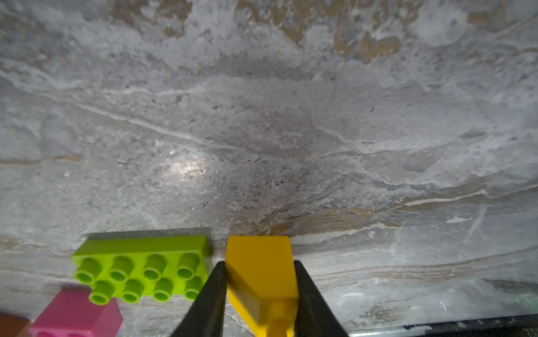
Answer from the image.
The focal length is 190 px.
**Question:** Give me the fingertip distance to the yellow brick at 259,254. Use mm. Number only.
**Answer:** 14

